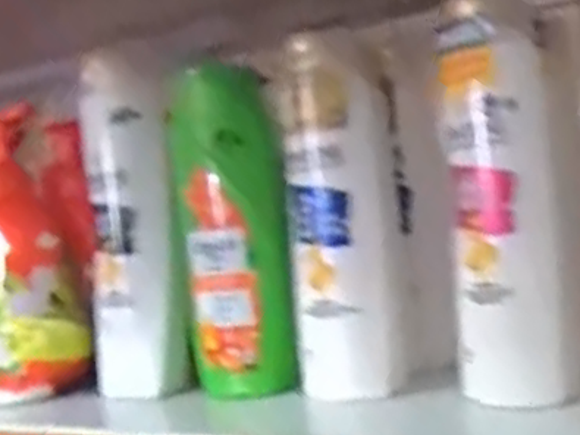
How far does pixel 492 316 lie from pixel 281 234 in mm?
127

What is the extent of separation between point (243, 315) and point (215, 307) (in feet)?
0.047

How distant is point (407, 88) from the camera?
18.57 inches

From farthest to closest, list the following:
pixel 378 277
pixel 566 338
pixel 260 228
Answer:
pixel 260 228 > pixel 378 277 > pixel 566 338

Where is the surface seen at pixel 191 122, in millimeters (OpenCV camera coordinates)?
(-50, -48, 444)

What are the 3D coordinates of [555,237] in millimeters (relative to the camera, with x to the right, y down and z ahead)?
(106, 8, 341)

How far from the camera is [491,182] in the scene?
35.1cm

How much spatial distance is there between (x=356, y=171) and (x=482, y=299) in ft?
0.285

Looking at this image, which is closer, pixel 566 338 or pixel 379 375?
pixel 566 338

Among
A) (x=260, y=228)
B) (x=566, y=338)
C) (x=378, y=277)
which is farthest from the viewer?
(x=260, y=228)

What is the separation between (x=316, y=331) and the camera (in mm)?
413

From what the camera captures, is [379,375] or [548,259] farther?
[379,375]

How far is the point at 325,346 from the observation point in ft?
1.348

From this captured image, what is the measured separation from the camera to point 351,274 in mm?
389

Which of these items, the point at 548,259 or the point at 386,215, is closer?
the point at 548,259

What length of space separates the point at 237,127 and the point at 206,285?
0.269 ft

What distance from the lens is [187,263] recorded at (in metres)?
0.453

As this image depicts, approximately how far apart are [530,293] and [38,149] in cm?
41.5

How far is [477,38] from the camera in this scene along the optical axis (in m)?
0.349

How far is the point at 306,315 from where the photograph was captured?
416 mm

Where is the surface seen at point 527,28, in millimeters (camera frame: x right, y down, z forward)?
(95, -76, 342)

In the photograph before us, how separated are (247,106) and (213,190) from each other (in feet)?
0.153

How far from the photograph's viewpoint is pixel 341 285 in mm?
391
